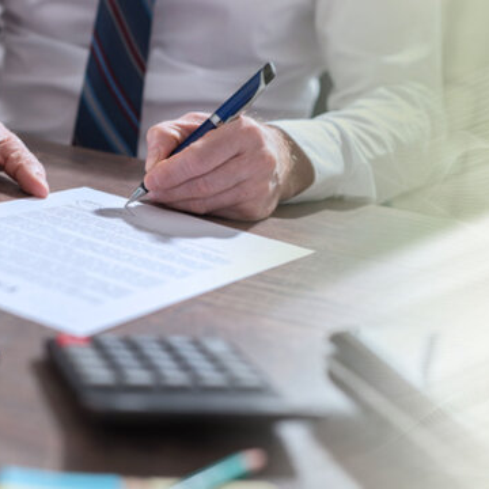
(1) Check the length of the calculator. Round it.
Solution: About 0.13 m.
(2) Estimate how far from the lens the calculator is. Round it.
Solution: About 0.45 m.
